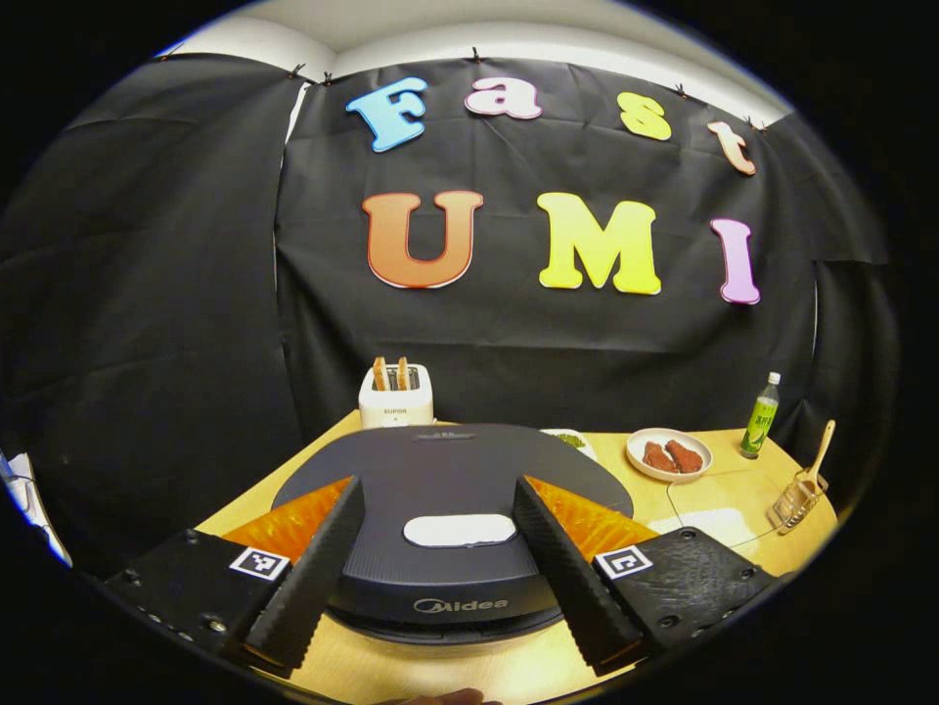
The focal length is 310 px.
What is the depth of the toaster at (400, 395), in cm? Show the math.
Physical span ≈ 11.2 cm
Edges: (358, 398), (432, 393)
Apparent span = √((432 − 358)² + (398 − 393)²) = 74 px
Depth = focal length × physical span ÷ apparent span = 310 × 11.2 ÷ 74 = 46.9 cm
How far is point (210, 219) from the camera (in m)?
0.525
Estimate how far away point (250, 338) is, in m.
0.700
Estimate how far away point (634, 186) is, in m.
0.598
